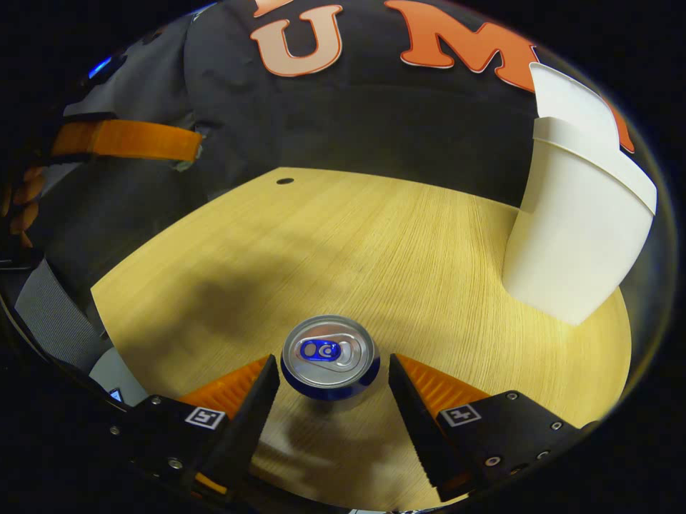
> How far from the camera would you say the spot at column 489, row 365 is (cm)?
~19 cm
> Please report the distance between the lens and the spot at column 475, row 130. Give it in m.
~0.39 m
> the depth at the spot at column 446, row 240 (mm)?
~379 mm
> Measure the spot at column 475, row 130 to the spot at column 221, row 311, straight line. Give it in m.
~0.63 m
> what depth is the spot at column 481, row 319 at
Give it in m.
~0.24 m
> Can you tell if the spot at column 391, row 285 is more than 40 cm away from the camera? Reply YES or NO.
NO
